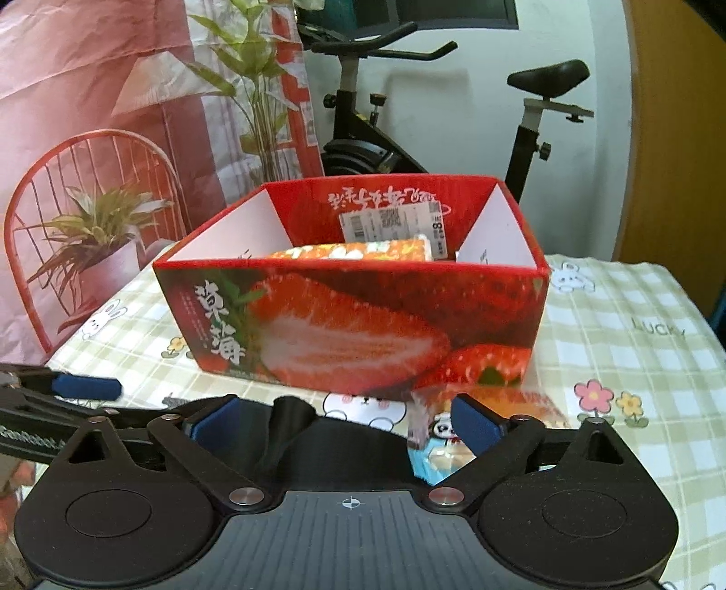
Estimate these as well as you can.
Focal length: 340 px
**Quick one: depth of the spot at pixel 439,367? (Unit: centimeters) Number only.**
23.5

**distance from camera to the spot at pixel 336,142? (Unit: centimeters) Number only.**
103.0

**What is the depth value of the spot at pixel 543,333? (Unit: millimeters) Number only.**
307

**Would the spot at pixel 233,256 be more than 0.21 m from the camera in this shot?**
yes

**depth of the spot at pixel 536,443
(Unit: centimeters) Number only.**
7.2

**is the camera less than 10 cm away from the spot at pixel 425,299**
no

